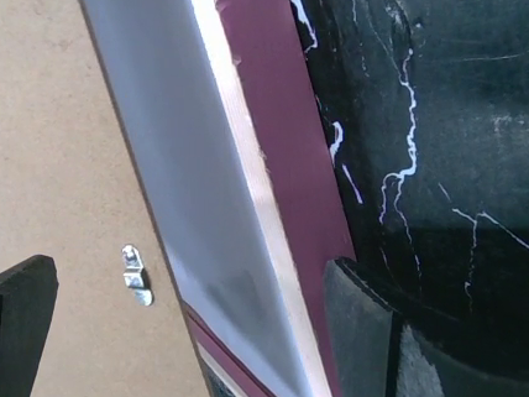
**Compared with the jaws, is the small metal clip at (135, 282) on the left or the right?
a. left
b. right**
a.

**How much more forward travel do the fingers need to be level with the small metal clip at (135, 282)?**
1.3 centimetres.

